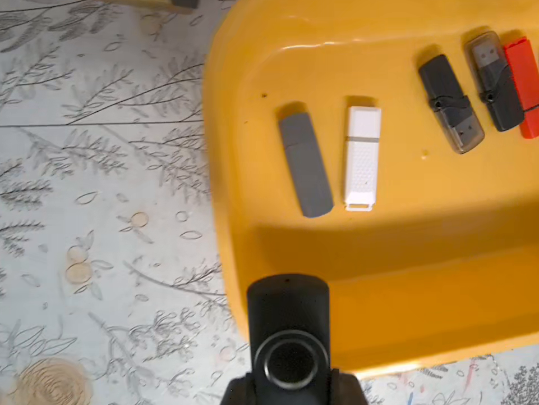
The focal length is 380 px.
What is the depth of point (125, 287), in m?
0.21
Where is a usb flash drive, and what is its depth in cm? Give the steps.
Pixel: (364, 117)
Endpoints: (358, 210), (365, 106)
Size in the image = √((365 - 358)² + (210 - 106)²) = 104 px
Real size ≈ 5.6 cm
Depth = focal length · real size / size in the image = 380 · 5.6 / 104 = 20.5 cm
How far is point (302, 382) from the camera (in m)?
0.09
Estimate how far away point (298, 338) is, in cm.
8.9
